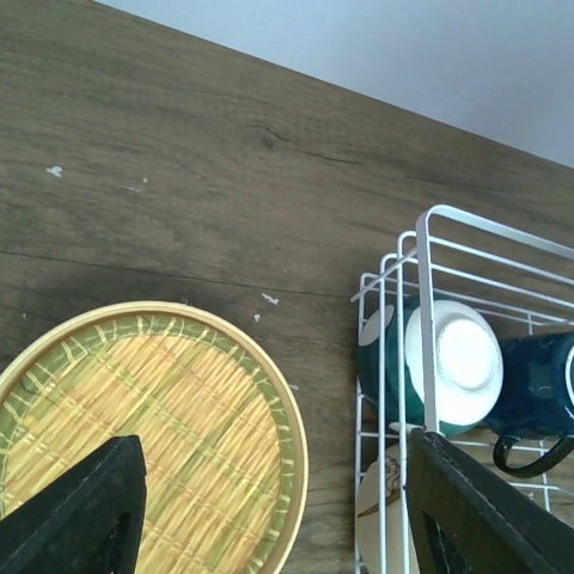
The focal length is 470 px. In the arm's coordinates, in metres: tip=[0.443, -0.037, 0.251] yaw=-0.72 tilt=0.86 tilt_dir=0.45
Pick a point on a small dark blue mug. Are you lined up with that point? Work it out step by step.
Small dark blue mug: at (567, 385)
Where the gripper would land if it went straight down: (127, 458)
Gap right in the image ~ 0.287 m
Gap up in the image ~ 0.046 m
Image right, in the arm's axes = (cos(yaw), sin(yaw)) = (cos(-0.72), sin(-0.72)) = (0.752, -0.659)
Image up, in the arm's axes = (-sin(yaw), cos(yaw)) = (0.659, 0.752)
Move = gap right * image right + gap up * image up = 0.287 * (0.752, -0.659) + 0.046 * (0.659, 0.752) = (0.246, -0.155) m
Target = tip + move = (0.443, -0.037) + (0.246, -0.155) = (0.689, -0.192) m
Length of the move = sqrt(0.246**2 + (-0.155)**2) = 0.291 m
Lined up (within 0.02 m)? 0.291 >= 0.02, so no
